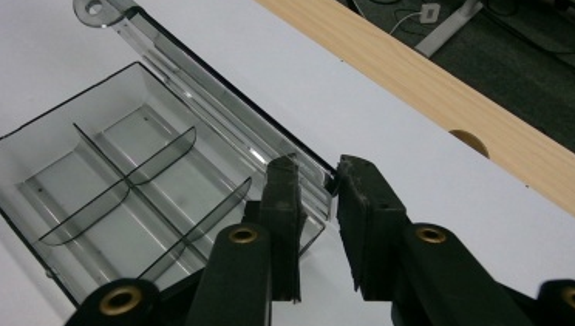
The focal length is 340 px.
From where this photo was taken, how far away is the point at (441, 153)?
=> 29.3 centimeters
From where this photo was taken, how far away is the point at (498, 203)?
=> 27.6 centimeters
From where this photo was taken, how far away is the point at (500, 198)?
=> 27.8 centimeters
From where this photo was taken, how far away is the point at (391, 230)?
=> 7.5 centimeters
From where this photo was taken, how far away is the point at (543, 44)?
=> 141.1 centimeters
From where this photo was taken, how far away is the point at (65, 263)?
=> 21.6 centimeters
